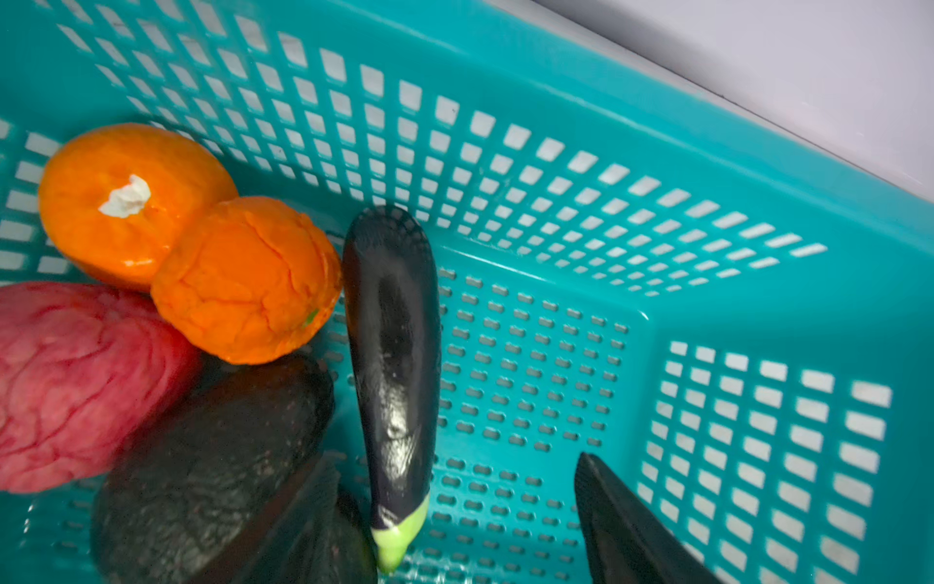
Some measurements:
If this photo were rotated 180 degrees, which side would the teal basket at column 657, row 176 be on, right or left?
left

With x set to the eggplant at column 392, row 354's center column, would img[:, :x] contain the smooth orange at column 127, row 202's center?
yes

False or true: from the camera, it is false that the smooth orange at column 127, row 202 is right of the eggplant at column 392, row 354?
true

